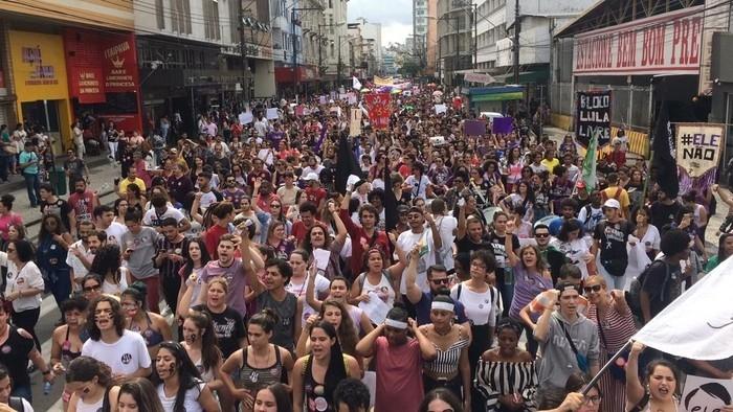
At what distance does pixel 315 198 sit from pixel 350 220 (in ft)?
5.55

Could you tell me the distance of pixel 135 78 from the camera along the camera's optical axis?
2638 centimetres

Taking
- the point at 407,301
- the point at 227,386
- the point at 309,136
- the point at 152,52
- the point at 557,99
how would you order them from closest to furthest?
the point at 227,386, the point at 407,301, the point at 309,136, the point at 152,52, the point at 557,99

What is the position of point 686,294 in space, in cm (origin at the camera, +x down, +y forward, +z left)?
(45, 372, -162)

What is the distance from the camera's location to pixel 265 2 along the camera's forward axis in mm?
53375

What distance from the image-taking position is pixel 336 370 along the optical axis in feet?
15.0

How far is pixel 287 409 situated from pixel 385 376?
2.73 feet

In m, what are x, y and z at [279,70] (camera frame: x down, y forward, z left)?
(-10.71, 58.00, 6.91)

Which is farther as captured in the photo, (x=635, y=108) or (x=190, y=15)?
(x=190, y=15)

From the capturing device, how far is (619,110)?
89.2ft

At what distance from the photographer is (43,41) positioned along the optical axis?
22.5m

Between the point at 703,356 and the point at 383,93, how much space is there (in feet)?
51.1

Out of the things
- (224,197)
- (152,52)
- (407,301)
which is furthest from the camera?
(152,52)

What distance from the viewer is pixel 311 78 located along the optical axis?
6900 centimetres

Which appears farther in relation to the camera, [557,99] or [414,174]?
[557,99]

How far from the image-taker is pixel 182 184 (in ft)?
37.4

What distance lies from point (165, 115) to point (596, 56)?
1983 cm

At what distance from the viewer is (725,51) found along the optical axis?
17219 millimetres

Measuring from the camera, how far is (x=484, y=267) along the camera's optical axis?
5.74 meters

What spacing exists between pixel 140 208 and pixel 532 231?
461 cm

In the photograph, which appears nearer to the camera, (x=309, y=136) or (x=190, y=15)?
(x=309, y=136)

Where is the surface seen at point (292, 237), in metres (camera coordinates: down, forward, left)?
(0.34, 7.84, 0.79)

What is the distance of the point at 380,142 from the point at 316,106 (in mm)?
26533
